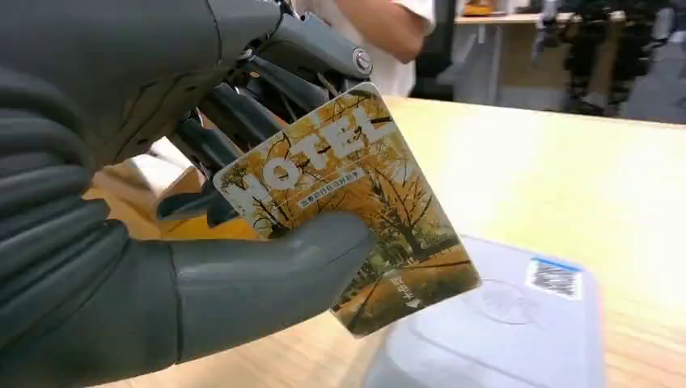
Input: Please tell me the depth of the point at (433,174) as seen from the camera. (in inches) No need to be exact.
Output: Around 14 inches
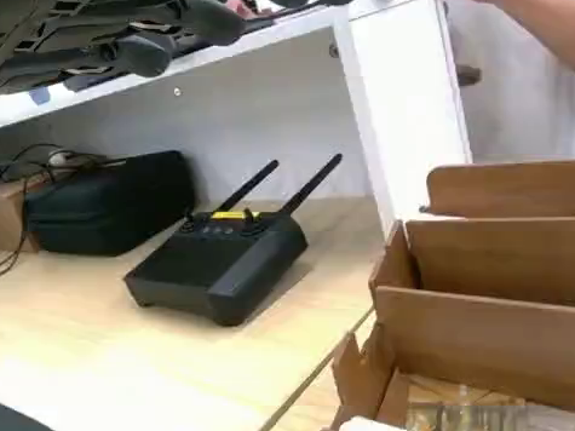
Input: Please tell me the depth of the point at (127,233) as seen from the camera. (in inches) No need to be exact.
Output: Around 36 inches
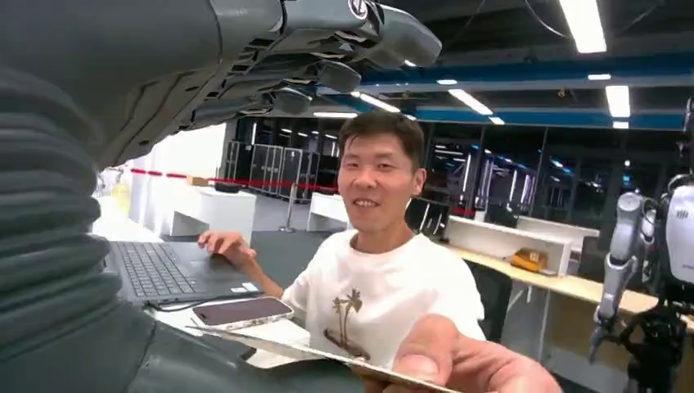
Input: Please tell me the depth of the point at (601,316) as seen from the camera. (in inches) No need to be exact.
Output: Around 76 inches
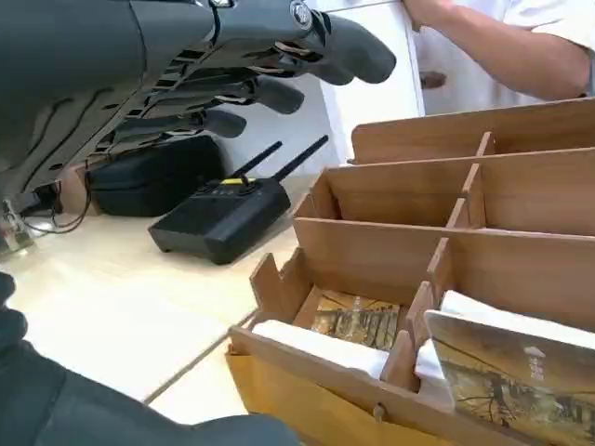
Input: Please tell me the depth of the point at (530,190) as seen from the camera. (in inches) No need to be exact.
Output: Around 9 inches
